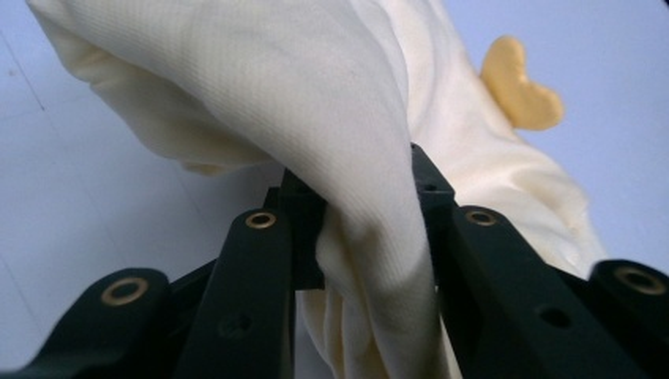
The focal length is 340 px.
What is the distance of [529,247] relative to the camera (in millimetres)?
70

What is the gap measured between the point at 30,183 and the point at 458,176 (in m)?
0.15

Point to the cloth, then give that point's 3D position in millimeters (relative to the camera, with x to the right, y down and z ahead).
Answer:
(316, 101), at (-4, -19, 72)

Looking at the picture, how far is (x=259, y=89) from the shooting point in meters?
0.07

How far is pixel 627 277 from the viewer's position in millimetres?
65

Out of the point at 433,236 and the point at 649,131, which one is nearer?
the point at 433,236

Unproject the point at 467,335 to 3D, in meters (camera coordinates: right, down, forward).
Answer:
(0.028, 0.031, 0.073)

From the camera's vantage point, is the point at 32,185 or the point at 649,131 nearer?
the point at 32,185

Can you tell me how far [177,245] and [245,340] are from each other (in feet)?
0.30

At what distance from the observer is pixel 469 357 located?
0.07 meters

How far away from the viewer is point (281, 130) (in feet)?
0.23

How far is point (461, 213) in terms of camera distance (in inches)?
3.24

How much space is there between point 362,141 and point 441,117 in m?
0.07

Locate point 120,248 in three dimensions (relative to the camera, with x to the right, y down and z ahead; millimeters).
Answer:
(-77, 21, 122)

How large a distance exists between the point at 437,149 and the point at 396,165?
0.171 feet

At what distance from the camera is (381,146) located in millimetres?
77

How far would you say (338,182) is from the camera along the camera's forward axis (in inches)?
2.81

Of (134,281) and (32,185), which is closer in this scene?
(134,281)
